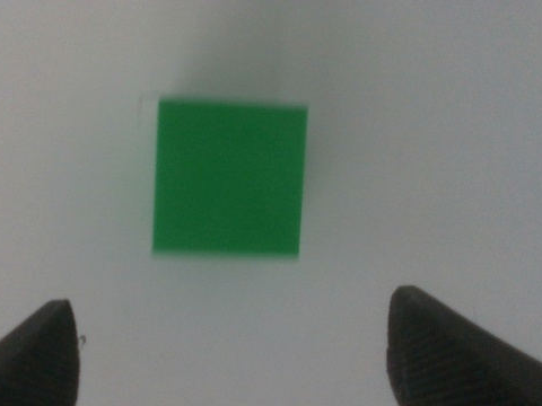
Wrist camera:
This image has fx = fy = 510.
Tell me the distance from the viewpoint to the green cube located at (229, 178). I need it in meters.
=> About 0.160 meters.
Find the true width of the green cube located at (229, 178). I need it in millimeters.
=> Looks like 47 millimeters.
